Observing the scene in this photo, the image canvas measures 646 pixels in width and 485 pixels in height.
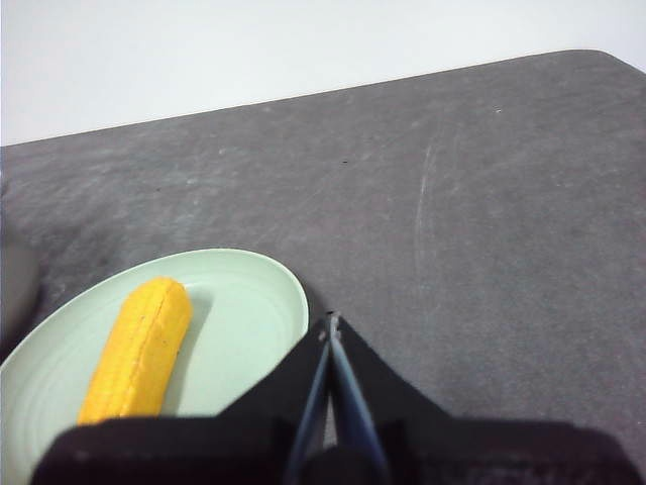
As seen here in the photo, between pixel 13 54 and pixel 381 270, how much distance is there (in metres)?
0.74

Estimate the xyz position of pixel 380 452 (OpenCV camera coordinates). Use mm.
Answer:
(8, 33, 71)

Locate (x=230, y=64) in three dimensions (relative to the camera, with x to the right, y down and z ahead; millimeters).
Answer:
(-160, -281, 726)

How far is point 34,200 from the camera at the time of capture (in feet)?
1.90

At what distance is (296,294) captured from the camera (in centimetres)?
30.1

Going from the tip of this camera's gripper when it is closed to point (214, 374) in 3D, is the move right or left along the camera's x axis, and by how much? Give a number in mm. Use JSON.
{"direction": "left", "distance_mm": 72}

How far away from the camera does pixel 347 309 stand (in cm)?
31.2

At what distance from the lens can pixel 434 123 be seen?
21.66 inches

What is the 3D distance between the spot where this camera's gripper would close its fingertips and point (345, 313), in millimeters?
177

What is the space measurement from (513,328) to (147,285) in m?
0.24

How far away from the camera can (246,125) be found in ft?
2.21

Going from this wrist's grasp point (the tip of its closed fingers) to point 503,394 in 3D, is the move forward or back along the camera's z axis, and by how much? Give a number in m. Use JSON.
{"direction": "forward", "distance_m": 0.105}

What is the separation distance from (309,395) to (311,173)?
0.43 m

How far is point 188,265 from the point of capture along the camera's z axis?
0.36 meters

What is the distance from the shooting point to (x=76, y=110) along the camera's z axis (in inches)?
30.71

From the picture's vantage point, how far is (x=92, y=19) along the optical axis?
0.69 metres

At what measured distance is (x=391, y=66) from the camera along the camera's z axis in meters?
0.72

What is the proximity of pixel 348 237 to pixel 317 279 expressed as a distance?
0.06 meters

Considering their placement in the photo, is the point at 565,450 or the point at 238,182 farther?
the point at 238,182

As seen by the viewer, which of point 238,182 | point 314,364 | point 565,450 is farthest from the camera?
point 238,182

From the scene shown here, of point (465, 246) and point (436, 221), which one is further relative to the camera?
point (436, 221)

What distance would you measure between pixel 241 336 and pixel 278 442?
9.83 inches

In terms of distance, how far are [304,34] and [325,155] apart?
0.27m

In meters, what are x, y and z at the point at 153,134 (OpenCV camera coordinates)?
(-0.278, -0.167, 0.716)

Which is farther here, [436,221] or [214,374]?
[436,221]

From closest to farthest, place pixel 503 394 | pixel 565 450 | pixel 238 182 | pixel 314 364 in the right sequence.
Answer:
pixel 565 450
pixel 314 364
pixel 503 394
pixel 238 182

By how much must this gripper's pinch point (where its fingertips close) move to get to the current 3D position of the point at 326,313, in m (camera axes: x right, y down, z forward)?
(-0.003, 0.024, 0.179)
